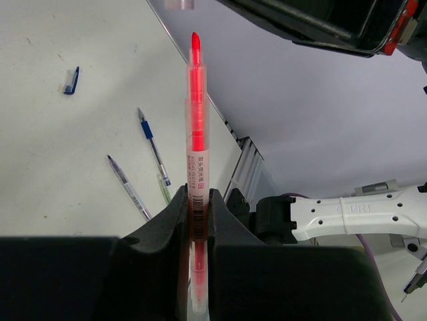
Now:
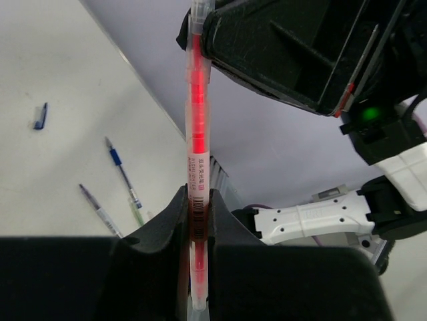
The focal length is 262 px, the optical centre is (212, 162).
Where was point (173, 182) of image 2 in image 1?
hidden
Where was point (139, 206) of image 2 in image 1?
[168, 183]
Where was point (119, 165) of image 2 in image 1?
[149, 138]
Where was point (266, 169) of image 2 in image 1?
[306, 155]
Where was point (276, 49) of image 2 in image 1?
moved
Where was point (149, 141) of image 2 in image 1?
[183, 116]
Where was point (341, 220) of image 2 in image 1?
[395, 219]
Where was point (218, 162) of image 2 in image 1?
[254, 144]
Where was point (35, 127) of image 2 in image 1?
[66, 91]
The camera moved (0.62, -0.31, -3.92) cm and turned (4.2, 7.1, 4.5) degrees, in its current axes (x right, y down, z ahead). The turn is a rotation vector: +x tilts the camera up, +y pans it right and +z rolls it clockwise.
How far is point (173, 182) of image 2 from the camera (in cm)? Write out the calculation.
Match in image 1: hidden, so can't triangulate
Depth ≈ 58.6 cm
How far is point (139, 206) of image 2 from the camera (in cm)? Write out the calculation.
Match in image 1: (168, 183)
Lens distortion: small
Corrected for the turn = (168, 183) rotated by (-4.2, -7.1, -4.5) degrees = (136, 208)
Disparity in x = 136 − 139 = -3 px, too small to triangulate
Depth ≈ 46.4 cm
